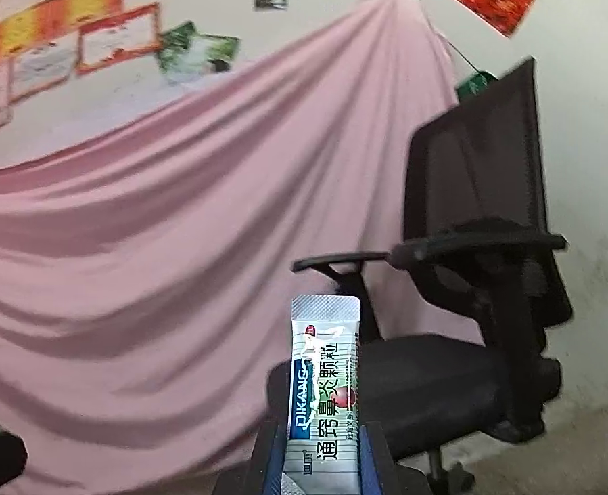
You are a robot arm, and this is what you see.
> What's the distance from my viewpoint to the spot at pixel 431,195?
The spot at pixel 431,195 sits 87.6cm from the camera.
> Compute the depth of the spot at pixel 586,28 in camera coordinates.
The spot at pixel 586,28 is at a depth of 128.4cm.
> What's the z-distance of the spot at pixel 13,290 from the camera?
The spot at pixel 13,290 appears at a camera distance of 93.4cm.
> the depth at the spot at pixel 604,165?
The spot at pixel 604,165 lies at roughly 122.2cm from the camera.
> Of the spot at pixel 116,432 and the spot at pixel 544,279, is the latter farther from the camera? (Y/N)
N
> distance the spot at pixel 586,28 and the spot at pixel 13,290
From the spot at pixel 586,28 to the spot at pixel 13,290 it is 225.5cm.
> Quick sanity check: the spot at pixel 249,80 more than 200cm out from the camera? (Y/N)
N
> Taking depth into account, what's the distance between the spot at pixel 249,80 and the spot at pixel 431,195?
Going straight from the spot at pixel 249,80 to the spot at pixel 431,195 covers 58.5cm.
